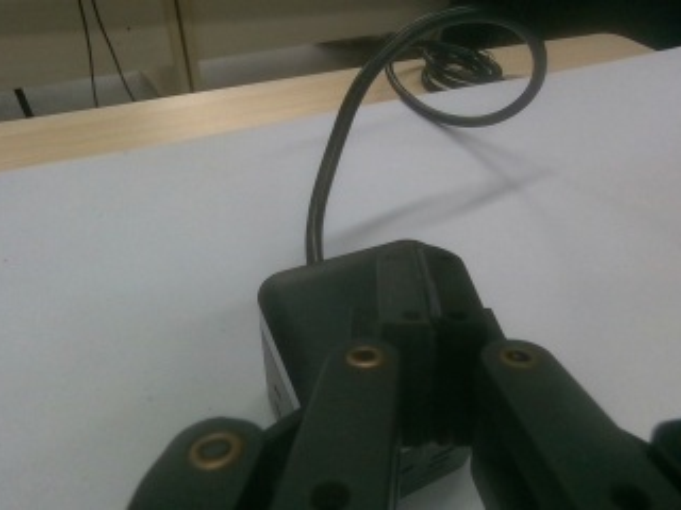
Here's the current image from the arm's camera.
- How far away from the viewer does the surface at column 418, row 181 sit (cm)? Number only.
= 27.4
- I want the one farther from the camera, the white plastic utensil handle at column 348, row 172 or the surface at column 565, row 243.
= No white plastic utensil handle in view.
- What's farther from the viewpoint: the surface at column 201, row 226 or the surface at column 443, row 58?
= surface at column 443, row 58
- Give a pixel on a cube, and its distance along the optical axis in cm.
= column 318, row 304, 13.2 cm
